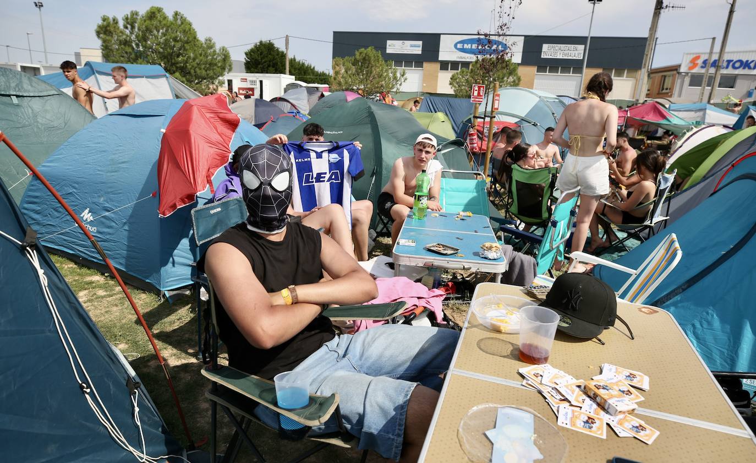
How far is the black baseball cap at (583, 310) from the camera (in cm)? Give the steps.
Opposite edges: (540, 304), (617, 304)
Physical size ≈ 29.9 cm
Size in pixels = 617 - 540 = 77 px
Focal length ≈ 420 px
Depth = focal length · physical size / size in pixels = 420 · 29.9 / 77 = 163.1 cm
